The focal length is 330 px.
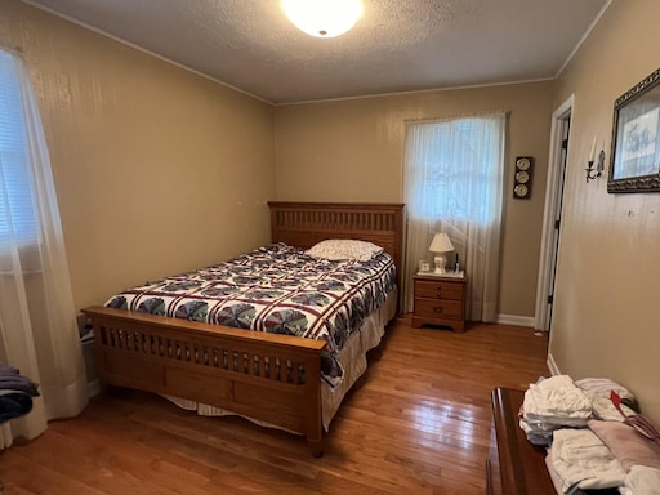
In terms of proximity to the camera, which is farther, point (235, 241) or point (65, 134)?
point (235, 241)

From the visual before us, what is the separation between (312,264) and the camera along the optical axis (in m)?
3.46

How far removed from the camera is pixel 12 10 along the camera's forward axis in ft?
6.78

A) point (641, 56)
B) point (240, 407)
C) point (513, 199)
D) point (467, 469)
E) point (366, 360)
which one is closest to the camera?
point (641, 56)

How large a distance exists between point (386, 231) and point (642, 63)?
8.96ft

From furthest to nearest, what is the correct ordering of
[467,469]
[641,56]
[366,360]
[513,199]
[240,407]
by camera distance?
[513,199] > [366,360] > [240,407] > [467,469] > [641,56]

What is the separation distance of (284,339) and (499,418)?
1.11m

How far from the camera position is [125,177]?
2704mm

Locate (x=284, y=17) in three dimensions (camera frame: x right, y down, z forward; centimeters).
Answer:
(-28, -147, 215)

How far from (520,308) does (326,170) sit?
2.80 m

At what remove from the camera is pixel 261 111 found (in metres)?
4.18

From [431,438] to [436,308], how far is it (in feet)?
5.62

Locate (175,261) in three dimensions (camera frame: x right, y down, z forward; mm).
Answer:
(-1369, 121, 3170)

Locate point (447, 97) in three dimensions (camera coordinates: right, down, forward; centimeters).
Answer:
(130, -164, 352)

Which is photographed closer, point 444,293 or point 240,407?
point 240,407

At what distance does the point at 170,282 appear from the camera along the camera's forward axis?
272cm

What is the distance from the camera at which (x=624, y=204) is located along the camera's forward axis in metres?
1.45

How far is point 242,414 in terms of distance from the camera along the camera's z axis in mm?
2074

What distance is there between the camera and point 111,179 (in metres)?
2.61

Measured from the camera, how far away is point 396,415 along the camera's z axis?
2171 millimetres

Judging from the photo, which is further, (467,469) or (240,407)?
(240,407)

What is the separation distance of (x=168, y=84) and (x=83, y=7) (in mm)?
829

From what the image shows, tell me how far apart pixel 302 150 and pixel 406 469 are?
11.9 ft
